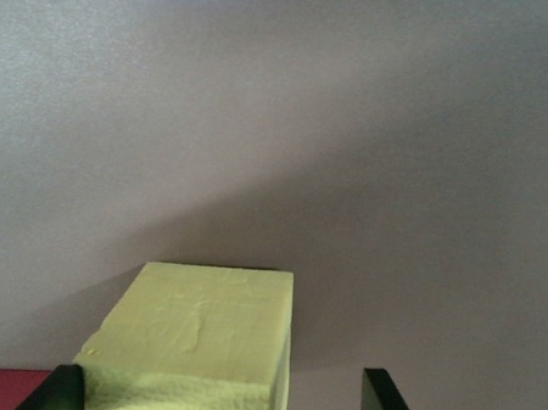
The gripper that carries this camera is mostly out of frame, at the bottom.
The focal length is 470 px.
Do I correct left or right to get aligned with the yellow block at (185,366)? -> Left
